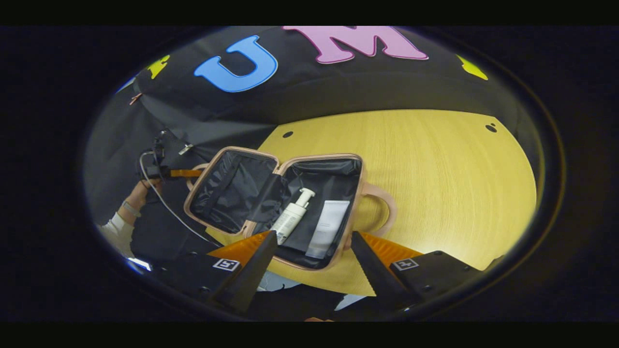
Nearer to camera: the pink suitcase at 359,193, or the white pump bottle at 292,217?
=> the pink suitcase
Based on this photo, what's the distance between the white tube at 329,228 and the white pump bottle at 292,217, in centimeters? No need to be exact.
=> 8 cm
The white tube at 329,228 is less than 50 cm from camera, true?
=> yes
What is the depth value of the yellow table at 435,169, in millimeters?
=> 290 mm
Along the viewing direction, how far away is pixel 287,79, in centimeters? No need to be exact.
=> 48 cm
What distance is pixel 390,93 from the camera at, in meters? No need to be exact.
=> 0.44 m
